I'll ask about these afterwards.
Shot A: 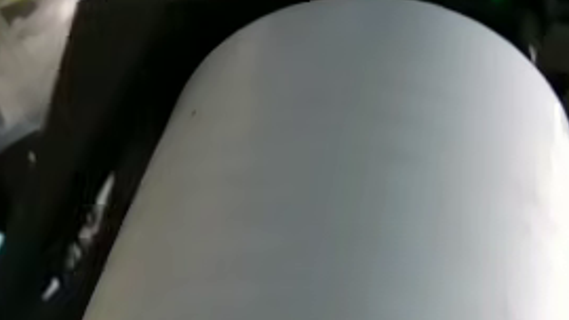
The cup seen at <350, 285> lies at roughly 7 cm from the camera.
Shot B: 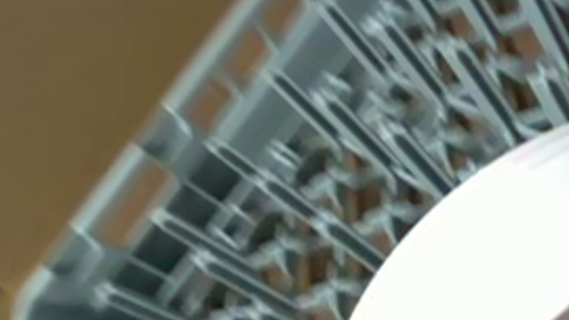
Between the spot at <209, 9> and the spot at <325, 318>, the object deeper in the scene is the spot at <209, 9>.
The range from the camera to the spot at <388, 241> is 39 cm.
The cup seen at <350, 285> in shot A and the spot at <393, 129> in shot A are 2 cm apart.
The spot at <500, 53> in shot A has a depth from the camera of 10 cm.
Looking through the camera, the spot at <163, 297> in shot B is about 47 cm away.
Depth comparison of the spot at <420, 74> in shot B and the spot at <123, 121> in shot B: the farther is the spot at <123, 121> in shot B.
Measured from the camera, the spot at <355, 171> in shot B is 43 cm away.
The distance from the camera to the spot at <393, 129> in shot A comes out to 9 cm.
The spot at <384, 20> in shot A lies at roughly 10 cm from the camera.
